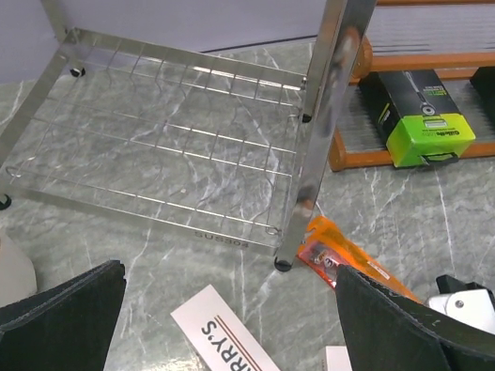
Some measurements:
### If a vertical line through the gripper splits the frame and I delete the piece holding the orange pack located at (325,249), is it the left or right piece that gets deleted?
right

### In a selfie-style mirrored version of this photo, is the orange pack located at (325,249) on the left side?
yes

